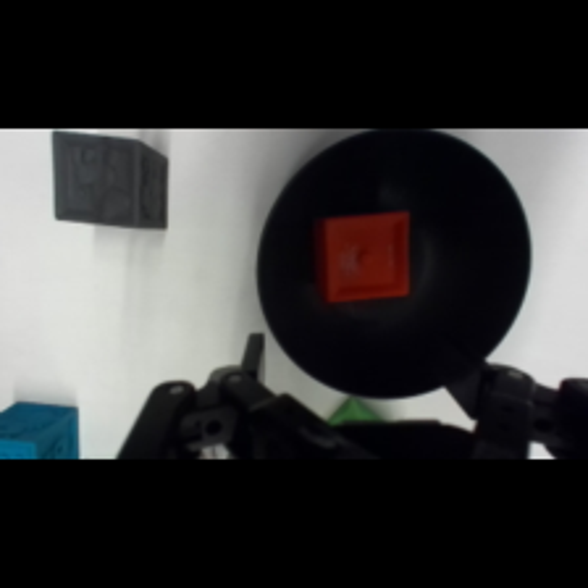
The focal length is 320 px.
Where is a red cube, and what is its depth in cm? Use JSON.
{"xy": [358, 258], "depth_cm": 22.2}
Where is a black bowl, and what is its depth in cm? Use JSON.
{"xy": [471, 242], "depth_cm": 23.4}
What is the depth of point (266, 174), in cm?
25.0
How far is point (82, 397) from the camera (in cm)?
28.5
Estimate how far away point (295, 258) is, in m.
0.25
